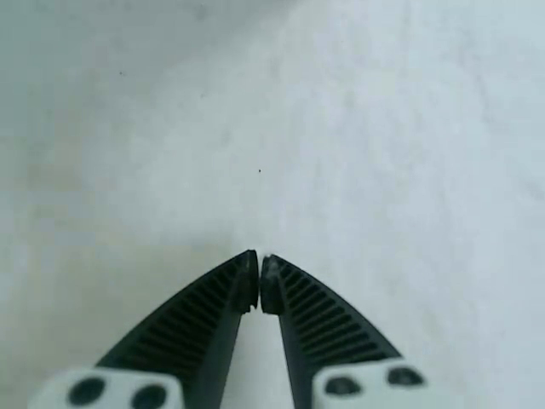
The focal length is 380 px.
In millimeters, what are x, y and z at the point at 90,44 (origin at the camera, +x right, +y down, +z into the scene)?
(-86, -72, 174)

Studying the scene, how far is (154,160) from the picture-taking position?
160 mm

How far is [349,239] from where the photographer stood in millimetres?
152

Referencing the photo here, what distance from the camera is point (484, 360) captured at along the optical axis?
0.141 meters

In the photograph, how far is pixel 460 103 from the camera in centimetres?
16.7

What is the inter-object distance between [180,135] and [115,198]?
37 mm

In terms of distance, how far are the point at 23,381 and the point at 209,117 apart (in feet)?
0.402

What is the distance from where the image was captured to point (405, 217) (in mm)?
154

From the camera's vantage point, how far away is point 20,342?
0.142 m

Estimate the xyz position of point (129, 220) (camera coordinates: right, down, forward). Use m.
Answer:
(-0.060, 0.006, 0.154)

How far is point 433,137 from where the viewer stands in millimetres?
163

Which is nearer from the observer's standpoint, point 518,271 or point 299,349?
point 299,349

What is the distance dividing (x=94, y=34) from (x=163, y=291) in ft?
0.397

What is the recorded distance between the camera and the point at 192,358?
85mm

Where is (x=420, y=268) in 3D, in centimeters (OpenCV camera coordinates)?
(5.4, 2.5, 14.9)

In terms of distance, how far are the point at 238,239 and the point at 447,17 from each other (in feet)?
0.459

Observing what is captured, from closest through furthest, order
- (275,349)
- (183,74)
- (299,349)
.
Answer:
(299,349), (275,349), (183,74)

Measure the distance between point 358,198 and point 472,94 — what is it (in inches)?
2.75

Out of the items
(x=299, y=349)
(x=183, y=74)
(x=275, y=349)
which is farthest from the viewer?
(x=183, y=74)

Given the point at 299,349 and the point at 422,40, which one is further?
the point at 422,40

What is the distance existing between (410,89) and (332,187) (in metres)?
0.058

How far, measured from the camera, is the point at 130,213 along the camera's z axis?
0.155 metres
